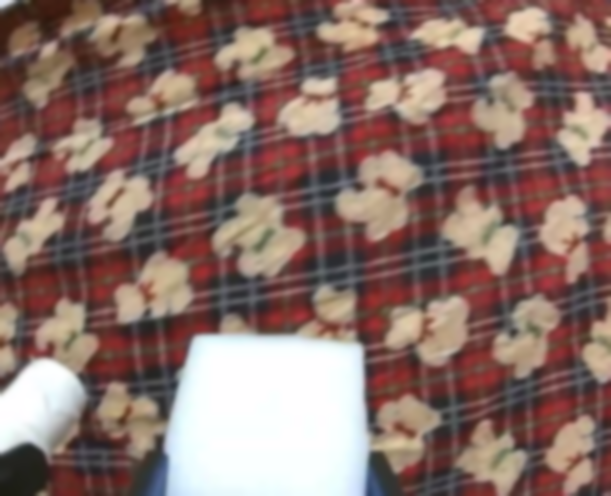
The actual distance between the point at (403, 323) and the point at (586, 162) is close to twenty-six centimetres.
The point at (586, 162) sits thirty-nine centimetres from the camera.
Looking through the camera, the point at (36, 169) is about forty-four centimetres away.
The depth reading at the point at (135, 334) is thirty-eight centimetres.
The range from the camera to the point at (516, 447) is thirty-six centimetres.
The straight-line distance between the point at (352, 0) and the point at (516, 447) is forty-eight centimetres.
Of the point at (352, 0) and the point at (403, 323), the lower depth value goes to the point at (403, 323).
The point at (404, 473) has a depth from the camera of thirty-six centimetres.
